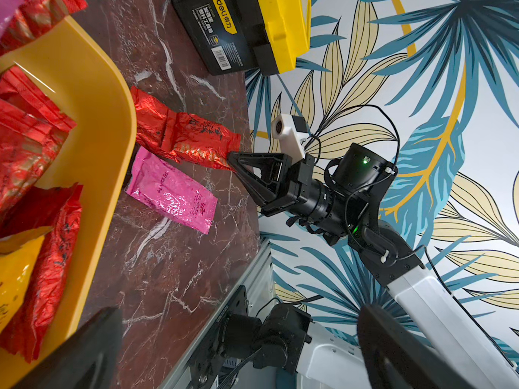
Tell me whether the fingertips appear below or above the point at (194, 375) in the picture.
above
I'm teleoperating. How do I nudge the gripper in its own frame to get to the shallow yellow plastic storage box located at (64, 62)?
left by 13.2 cm; up by 7.3 cm; forward by 14.3 cm
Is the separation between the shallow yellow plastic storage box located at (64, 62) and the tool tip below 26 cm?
yep
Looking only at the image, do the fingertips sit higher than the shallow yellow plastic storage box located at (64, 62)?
nope
